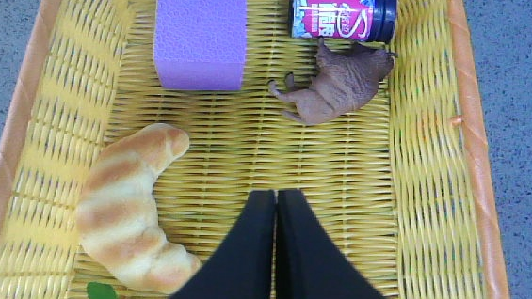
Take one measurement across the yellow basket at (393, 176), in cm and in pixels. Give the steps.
Real size ≈ 29.1 cm
Opposite edges: (5, 129), (484, 129)
Size in the image = 484 - 5 = 479 px
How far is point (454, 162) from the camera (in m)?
0.300
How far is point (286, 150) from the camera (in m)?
0.346
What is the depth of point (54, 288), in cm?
28.8
